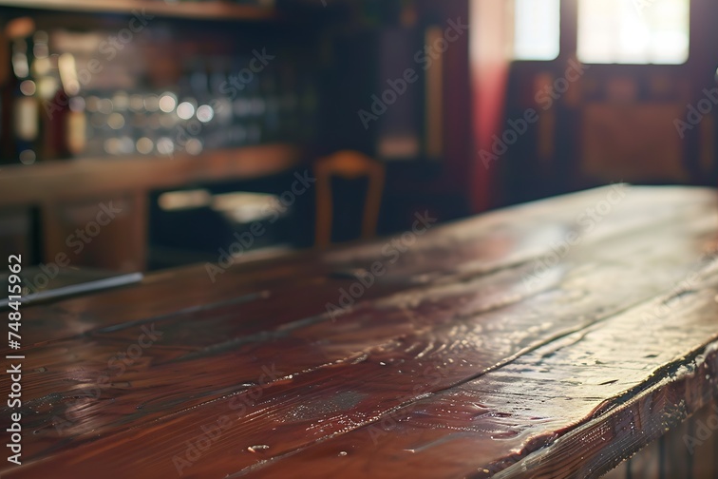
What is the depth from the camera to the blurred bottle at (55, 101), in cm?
327.5
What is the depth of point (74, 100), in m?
3.299
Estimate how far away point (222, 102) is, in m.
3.908
